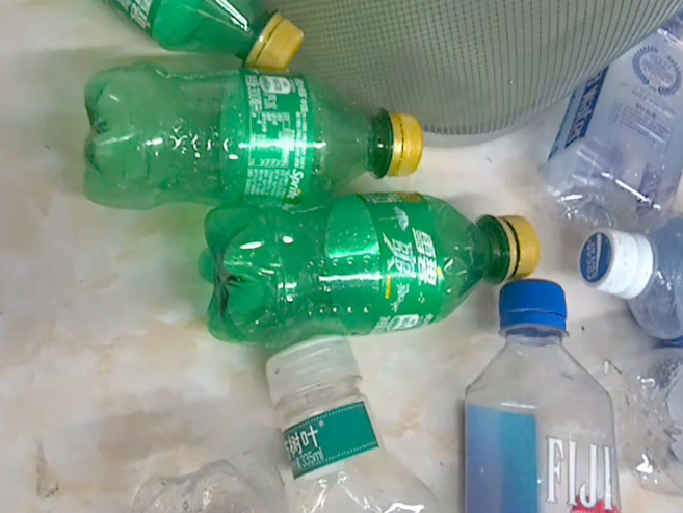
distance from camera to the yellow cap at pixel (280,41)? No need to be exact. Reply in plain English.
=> The image puts the yellow cap at pixel (280,41) at a depth of 34 cm.
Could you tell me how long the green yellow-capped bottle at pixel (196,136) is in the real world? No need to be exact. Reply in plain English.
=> The longest measurement of the green yellow-capped bottle at pixel (196,136) is around 16 cm.
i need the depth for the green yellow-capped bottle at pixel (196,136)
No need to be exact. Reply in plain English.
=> The green yellow-capped bottle at pixel (196,136) is at a depth of 30 cm.
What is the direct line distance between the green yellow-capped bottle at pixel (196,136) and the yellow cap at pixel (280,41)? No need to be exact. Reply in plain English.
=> A straight line from the green yellow-capped bottle at pixel (196,136) to the yellow cap at pixel (280,41) would be 7 cm long.
